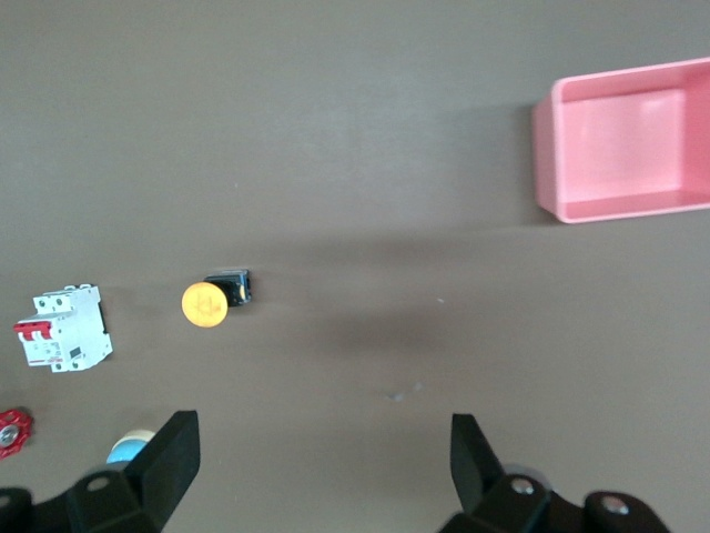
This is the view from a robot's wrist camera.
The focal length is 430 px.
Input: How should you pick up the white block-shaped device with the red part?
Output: I should grip it gently across its rigid white sides and avoid pressing on the red part.
Input: Find the distance between the surface at (x=90, y=171) and the camera. I need it in centimetres.
Output: Depth: 42.2 centimetres.
Input: Tell me the distance between the camera and the surface at (x=89, y=93). I need it in centimetres.
Output: Estimated at 40.7 centimetres.
Input: depth from camera for the pink box seen at (x=621, y=142)
I need it in centimetres.
Output: It's 38.7 centimetres away.
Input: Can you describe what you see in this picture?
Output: Looking down at a plain grey surface, I see an open pink box at the upper right, a round yellow button with a black body, a white device with a red part, a red round object at the left edge, and a partly hidden blue and cream object by my open black gripper fingers.
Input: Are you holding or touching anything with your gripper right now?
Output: No, my black gripper fingers are open and nothing is held between them.
Input: Estimate the distance between the camera and the surface at (x=337, y=120). I need it in centimetres.
Output: It's about 40.0 centimetres away.
